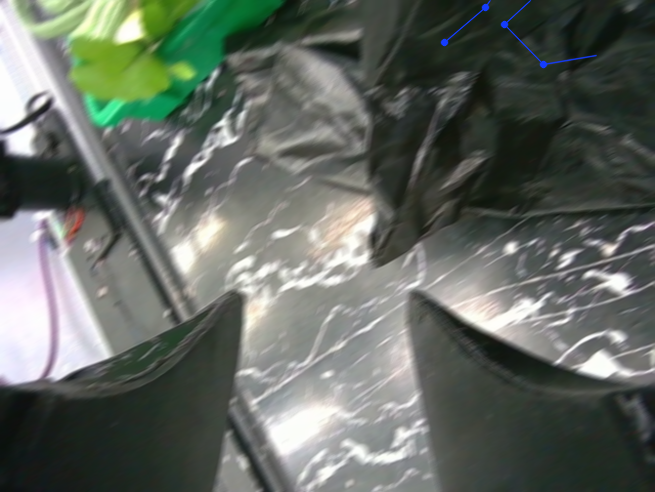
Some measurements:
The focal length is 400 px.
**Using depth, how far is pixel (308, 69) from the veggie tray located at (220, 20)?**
3 in.

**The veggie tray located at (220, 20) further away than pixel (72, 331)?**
No.

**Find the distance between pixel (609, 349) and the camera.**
9 in.

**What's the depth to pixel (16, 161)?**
16 in.

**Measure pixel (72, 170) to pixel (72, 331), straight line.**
8 in.

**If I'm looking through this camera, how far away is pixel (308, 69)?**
10 in.

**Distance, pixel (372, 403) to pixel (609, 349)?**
6 in.

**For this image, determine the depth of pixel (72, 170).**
18 in.

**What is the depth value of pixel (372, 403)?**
12 in.

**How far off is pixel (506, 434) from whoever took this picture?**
3 in.

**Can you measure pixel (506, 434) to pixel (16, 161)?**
20 in.

